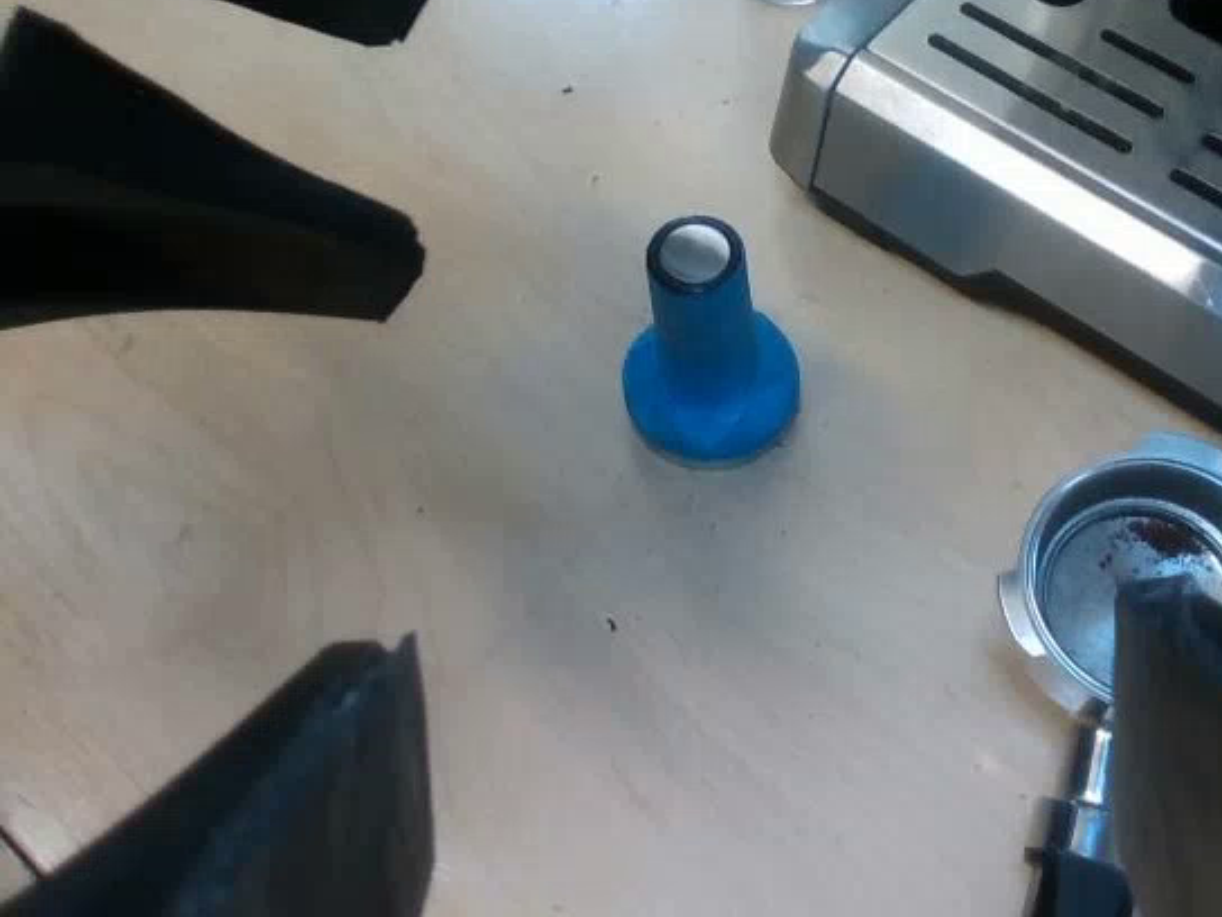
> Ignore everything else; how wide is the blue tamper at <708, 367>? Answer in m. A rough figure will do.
I'd put it at 0.04 metres.
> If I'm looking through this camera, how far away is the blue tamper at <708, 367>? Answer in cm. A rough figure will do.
Roughly 36 centimetres.
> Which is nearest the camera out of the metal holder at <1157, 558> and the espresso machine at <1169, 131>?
The metal holder.
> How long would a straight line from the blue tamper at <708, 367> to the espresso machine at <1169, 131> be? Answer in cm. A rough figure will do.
About 14 centimetres.
